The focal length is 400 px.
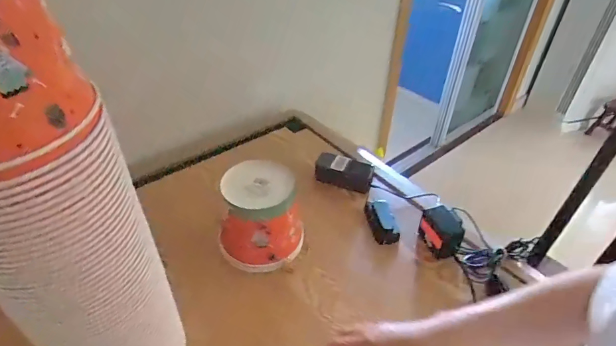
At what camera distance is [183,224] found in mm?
1012

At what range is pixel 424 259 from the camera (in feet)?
2.55

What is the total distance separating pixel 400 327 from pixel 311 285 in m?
0.28

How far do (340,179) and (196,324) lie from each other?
41.7 centimetres

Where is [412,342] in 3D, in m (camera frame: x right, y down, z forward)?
(0.116, 0.188, 0.446)

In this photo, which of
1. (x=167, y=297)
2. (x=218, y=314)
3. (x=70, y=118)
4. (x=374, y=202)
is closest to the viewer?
(x=70, y=118)

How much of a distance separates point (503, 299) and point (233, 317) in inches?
16.40

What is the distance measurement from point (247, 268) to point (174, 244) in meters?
0.36

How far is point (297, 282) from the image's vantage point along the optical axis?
72.1 cm

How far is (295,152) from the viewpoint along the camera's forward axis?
41.54 inches

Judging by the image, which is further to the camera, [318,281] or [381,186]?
[381,186]

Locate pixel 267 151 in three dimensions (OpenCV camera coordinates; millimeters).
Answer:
(-106, -57, 1062)

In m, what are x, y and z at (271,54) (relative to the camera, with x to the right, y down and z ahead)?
(-0.081, -0.266, 0.903)

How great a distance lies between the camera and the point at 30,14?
11.16 inches

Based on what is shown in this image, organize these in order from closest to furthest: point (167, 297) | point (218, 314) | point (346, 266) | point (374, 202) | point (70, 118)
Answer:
point (70, 118), point (167, 297), point (218, 314), point (346, 266), point (374, 202)

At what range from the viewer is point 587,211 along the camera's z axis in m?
1.15

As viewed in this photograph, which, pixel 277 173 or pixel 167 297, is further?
pixel 277 173

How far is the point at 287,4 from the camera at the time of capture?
726 millimetres

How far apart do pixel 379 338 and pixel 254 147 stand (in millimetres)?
687

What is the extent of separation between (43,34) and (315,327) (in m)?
0.56

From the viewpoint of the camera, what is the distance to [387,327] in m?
0.46

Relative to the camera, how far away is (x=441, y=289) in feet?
2.40
